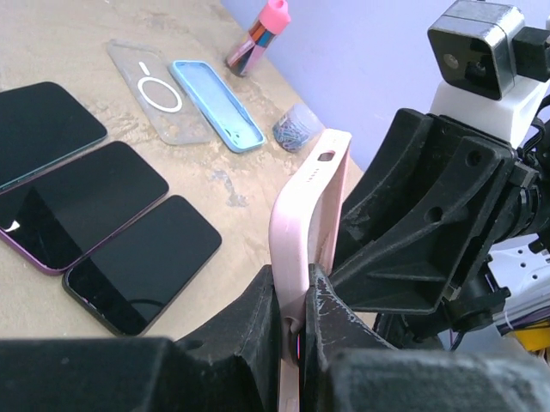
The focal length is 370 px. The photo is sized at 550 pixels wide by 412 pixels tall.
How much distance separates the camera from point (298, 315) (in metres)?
0.111

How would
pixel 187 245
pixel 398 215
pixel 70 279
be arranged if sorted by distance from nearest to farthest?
pixel 398 215, pixel 70 279, pixel 187 245

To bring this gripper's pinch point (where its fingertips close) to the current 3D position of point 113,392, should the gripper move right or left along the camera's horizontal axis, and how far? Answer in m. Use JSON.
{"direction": "left", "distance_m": 0.022}

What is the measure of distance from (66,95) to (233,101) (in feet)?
0.768

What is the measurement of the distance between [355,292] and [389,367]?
160 millimetres

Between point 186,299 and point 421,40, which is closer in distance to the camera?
point 186,299

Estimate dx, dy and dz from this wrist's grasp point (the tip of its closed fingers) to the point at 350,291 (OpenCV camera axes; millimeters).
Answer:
(30, 17, 35)

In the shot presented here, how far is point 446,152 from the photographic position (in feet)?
0.630

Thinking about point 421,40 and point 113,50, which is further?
point 421,40

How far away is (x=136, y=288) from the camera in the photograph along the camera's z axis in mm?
309

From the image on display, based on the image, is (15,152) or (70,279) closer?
(70,279)

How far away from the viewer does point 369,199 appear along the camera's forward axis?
0.202 metres

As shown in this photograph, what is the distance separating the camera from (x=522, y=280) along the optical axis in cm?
40.9

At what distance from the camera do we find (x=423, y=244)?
18.8cm

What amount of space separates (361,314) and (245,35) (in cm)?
45.6

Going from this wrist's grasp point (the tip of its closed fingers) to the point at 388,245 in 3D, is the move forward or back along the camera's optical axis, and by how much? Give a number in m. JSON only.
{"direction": "forward", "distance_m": 0.029}

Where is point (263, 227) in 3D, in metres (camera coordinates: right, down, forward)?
(-0.013, 0.026, 0.458)

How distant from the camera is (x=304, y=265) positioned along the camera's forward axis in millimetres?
106

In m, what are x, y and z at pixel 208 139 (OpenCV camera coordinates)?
(-0.082, -0.084, 0.478)

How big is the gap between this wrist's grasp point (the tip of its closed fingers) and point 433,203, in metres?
0.080

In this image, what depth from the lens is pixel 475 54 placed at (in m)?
0.165

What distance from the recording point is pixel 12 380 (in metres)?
0.033

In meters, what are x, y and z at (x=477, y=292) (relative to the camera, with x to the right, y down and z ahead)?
(0.248, 0.106, 0.426)

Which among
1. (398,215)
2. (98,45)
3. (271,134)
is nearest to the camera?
(398,215)

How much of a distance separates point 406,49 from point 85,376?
0.722 meters

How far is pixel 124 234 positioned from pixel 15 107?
0.138m
